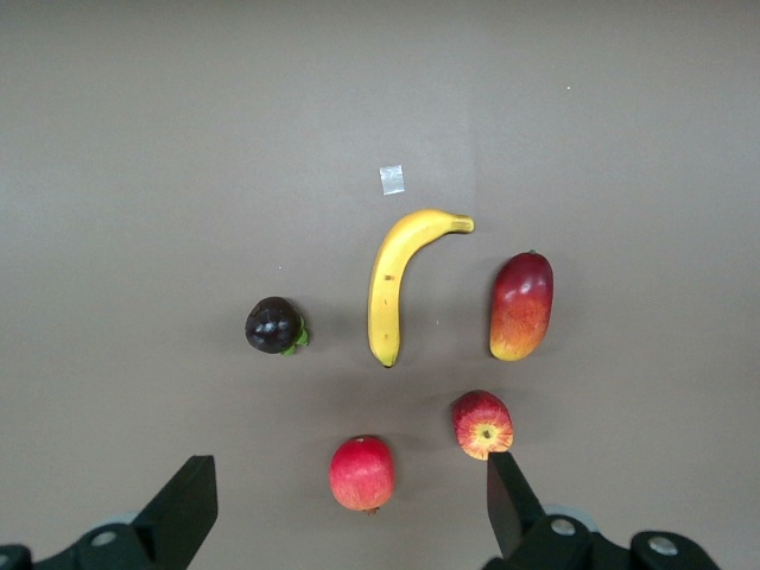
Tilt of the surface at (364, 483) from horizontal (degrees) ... 11
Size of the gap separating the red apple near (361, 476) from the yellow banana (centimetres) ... 9
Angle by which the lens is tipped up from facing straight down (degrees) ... 9
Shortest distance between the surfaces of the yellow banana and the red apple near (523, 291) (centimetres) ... 5
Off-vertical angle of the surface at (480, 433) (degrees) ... 86
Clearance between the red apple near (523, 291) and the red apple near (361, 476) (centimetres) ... 16
